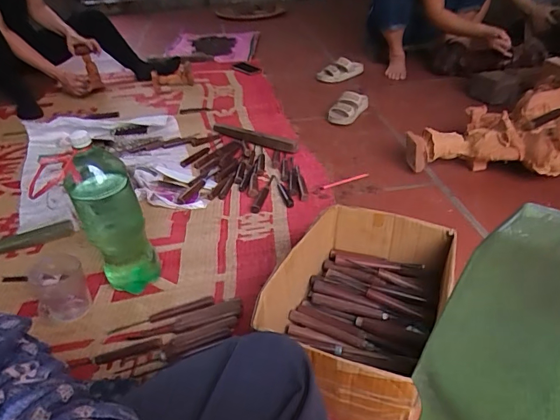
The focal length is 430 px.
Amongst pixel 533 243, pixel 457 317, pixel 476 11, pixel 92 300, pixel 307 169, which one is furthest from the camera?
pixel 476 11

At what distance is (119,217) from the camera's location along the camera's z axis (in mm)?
743

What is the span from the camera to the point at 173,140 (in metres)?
1.338

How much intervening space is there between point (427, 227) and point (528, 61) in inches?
42.94

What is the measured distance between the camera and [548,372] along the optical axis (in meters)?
0.205

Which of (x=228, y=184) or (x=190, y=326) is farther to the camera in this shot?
(x=228, y=184)

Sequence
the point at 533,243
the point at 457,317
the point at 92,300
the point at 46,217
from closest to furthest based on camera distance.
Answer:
the point at 533,243
the point at 457,317
the point at 92,300
the point at 46,217

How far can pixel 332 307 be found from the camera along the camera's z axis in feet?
2.389

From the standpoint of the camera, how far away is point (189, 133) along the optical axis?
142.8 centimetres

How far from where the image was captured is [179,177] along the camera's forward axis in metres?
1.171

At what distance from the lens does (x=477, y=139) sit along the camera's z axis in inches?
42.97

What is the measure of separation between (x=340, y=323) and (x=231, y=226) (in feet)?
1.316

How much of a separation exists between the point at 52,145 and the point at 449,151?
115.0 cm

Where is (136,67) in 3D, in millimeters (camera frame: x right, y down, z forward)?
(-583, -579, 1769)

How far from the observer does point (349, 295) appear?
2.419 feet

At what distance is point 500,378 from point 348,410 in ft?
1.268

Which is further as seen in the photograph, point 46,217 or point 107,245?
point 46,217

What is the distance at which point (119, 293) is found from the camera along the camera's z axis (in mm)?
841

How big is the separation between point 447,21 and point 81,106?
1356mm

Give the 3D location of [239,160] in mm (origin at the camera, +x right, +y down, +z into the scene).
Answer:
(-115, -141, 1241)

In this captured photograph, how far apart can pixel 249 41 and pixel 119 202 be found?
1.581 meters

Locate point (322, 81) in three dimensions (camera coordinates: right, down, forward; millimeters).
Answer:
(172, -521, 1752)

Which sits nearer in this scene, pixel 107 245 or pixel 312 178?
pixel 107 245
